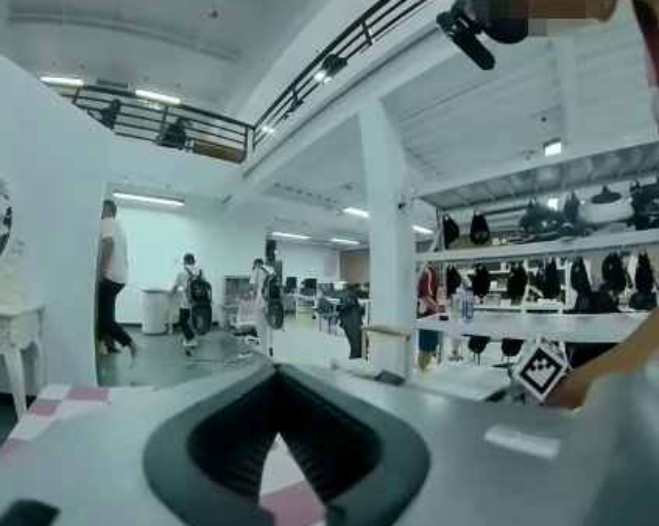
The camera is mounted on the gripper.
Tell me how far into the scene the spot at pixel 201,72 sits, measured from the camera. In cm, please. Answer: 417.4 centimetres.
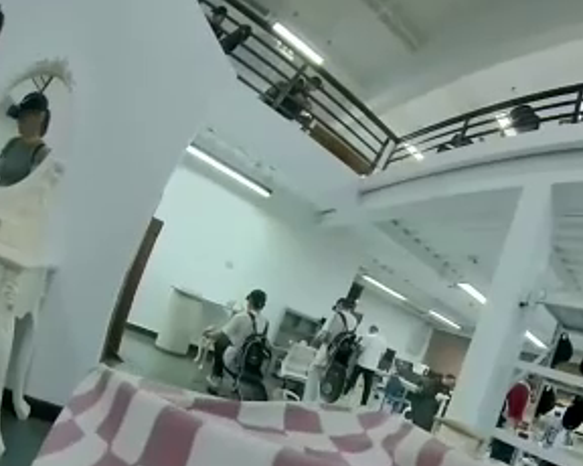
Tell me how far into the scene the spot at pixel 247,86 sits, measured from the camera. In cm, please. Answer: 362.9 centimetres.
